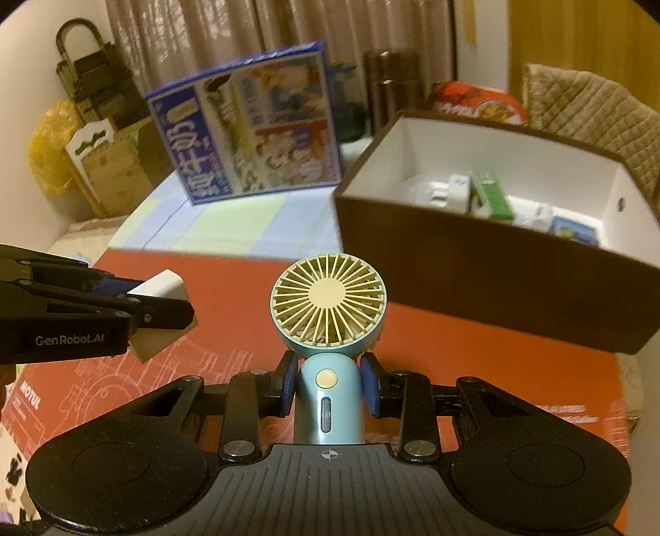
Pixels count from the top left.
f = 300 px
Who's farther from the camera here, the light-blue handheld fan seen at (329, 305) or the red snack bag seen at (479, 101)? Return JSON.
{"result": "red snack bag"}

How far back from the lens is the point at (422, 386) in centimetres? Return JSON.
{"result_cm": 8.6}

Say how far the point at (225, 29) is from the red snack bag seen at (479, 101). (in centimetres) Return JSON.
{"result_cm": 139.5}

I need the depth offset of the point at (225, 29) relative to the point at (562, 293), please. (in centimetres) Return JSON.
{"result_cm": 88.6}

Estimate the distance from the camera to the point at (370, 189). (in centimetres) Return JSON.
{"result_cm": 31.7}

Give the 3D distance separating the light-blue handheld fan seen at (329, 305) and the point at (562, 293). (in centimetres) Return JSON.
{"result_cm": 20.0}

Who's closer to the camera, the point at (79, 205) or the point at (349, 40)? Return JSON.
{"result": "point at (349, 40)"}

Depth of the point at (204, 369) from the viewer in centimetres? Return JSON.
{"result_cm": 28.8}

